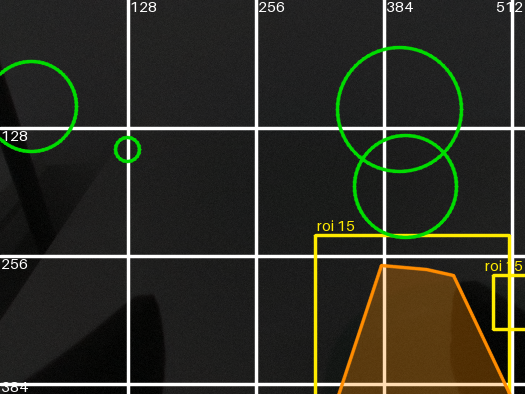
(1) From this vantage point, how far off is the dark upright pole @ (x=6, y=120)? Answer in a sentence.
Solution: I'd say 38.9cm.
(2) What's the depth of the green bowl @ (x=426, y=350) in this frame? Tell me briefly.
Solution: 30.4cm.
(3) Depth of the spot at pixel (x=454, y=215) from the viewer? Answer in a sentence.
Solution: I'd say 43.5cm.
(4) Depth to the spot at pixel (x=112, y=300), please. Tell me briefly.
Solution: Maybe 37.3cm.
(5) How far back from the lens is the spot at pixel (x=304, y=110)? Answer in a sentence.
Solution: The depth is 61.4cm.
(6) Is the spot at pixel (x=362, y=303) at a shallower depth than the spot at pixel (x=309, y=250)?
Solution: Yep
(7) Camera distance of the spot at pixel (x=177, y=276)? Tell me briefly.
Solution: Roughly 39.1cm from the viewpoint.
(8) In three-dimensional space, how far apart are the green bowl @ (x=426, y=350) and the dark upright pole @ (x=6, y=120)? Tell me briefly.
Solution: 34.3cm
